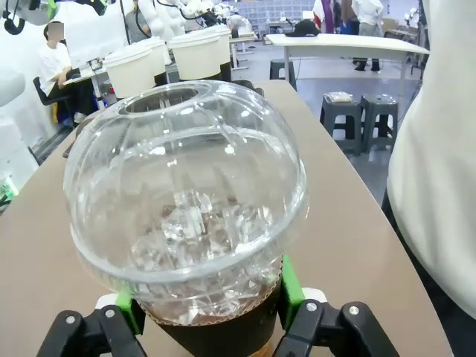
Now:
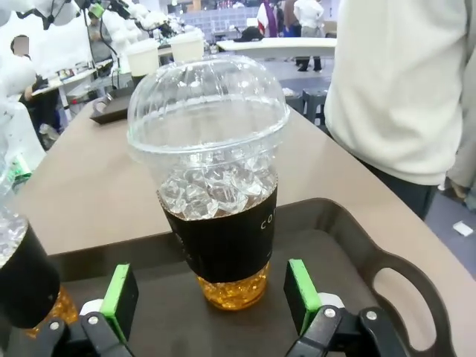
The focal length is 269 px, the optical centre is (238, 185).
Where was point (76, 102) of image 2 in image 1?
[113, 91]
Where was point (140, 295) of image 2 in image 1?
out of view
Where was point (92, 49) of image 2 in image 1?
[129, 37]
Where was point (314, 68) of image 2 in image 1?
[372, 67]
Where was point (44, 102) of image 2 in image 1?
[80, 90]
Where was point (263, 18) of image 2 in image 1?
[319, 12]
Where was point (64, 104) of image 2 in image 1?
[97, 95]
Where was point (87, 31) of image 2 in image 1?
[123, 18]
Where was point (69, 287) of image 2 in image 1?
out of view
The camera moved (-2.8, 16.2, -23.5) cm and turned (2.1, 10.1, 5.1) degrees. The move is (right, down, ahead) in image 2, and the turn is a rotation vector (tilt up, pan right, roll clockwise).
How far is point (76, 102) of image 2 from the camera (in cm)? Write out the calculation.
In image 1: (113, 91)
Lens distortion: too large to triangulate
Depth by eye: about 269.8 cm
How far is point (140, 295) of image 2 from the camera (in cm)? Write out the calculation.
In image 1: out of view, so can't triangulate
Depth by eye: about 22.3 cm
